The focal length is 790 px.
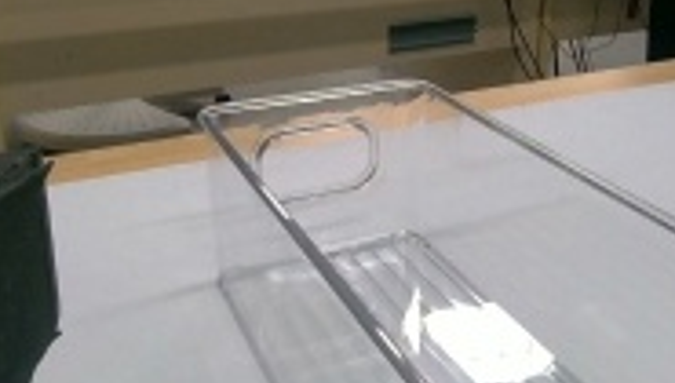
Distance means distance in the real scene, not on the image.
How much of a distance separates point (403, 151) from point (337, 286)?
15.4 cm

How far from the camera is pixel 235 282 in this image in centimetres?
31.3

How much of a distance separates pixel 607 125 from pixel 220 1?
44.95 inches

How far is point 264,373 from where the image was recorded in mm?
274

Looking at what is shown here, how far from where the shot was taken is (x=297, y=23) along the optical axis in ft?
5.230

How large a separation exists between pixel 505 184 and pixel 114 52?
4.288ft

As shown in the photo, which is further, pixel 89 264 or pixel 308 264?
pixel 89 264

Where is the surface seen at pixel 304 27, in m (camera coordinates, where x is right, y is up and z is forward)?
(-0.067, 0.337, 1.602)

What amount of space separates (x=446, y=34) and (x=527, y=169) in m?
1.525

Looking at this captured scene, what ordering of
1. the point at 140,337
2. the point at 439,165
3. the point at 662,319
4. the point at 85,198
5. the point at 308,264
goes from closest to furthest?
the point at 308,264 → the point at 662,319 → the point at 140,337 → the point at 439,165 → the point at 85,198

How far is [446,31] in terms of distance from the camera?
1.737 m

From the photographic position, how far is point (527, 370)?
276 millimetres

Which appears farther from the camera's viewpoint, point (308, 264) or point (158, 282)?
point (158, 282)

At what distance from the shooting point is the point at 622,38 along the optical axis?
6.337 feet

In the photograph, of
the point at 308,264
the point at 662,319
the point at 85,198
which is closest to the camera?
the point at 308,264

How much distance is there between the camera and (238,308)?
0.305 meters

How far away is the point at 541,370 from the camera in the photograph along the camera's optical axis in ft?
0.904

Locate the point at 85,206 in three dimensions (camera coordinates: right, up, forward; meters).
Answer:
(-0.125, -0.007, 0.395)

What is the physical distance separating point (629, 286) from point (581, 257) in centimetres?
1.8

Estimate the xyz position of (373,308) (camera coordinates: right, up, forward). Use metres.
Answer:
(0.014, -0.044, 0.310)

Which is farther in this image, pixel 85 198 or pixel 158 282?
pixel 85 198

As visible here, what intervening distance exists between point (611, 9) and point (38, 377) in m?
1.854

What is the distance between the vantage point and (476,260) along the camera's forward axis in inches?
12.53
